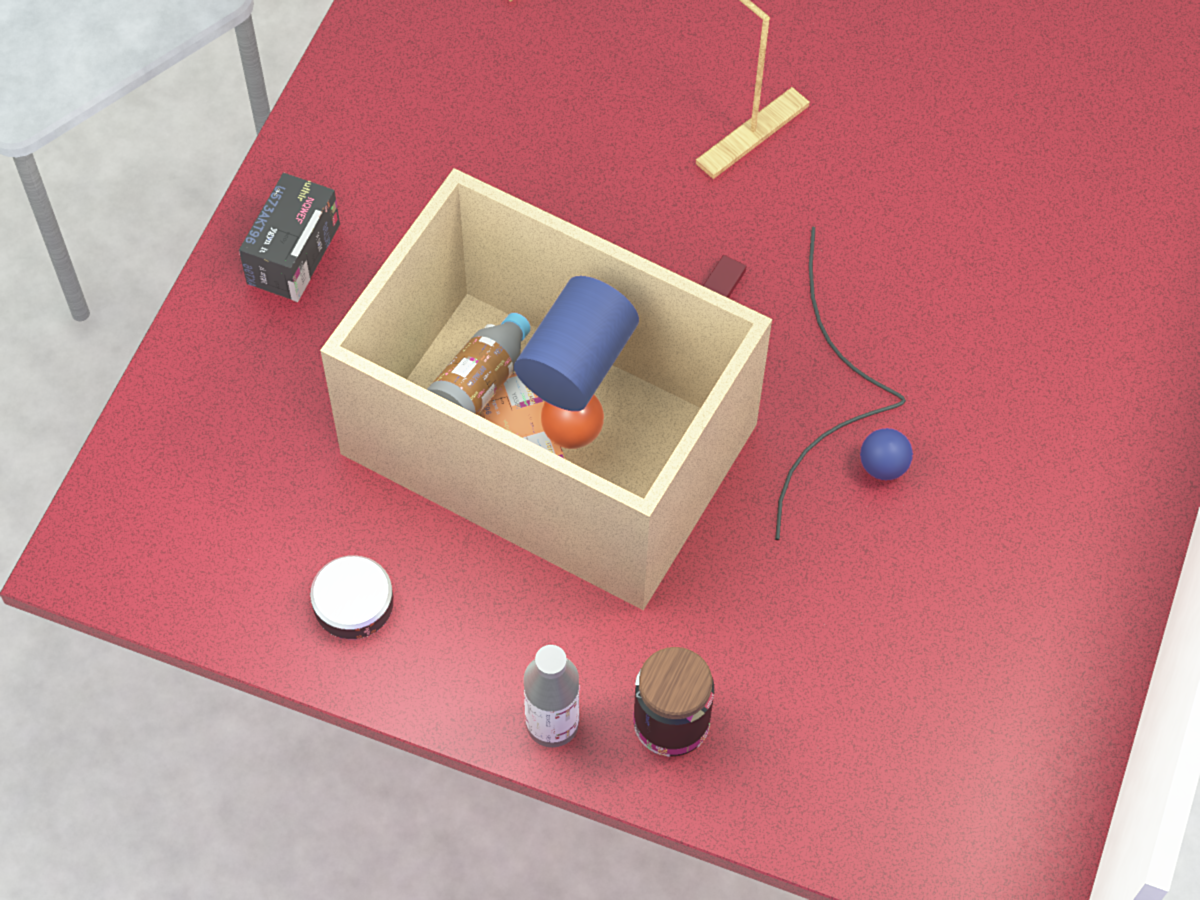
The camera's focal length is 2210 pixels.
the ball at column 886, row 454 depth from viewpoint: 2.37 metres
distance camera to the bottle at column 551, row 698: 2.16 metres
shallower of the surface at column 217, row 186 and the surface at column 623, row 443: the surface at column 623, row 443
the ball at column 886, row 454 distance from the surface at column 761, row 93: 0.54 metres
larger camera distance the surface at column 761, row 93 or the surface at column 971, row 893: the surface at column 761, row 93
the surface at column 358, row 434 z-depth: 2.36 metres
